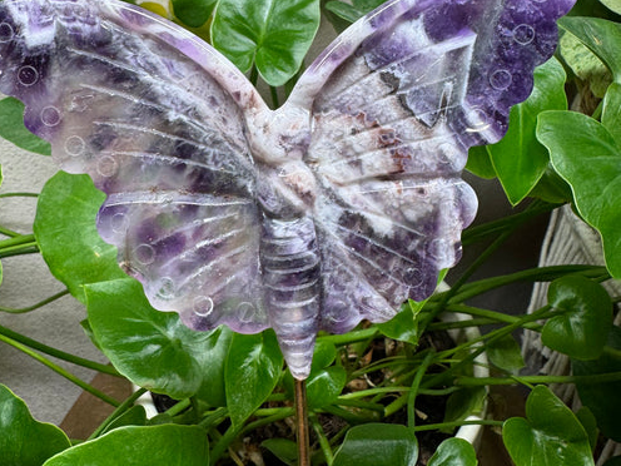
nearer of the plant stem at pixel (523, 277) and the spot at (173, 68) ... the spot at (173, 68)
the carved amethyst butterfly at pixel (289, 167) → the plant stem at pixel (523, 277) length ... 17.8 cm
nearer of the spot at (564, 331) and the carved amethyst butterfly ... the carved amethyst butterfly
the spot at (369, 257) ↔ the spot at (173, 68) distance ... 7.7 cm
camera-to-spot at (388, 127) distance ... 34.0 cm
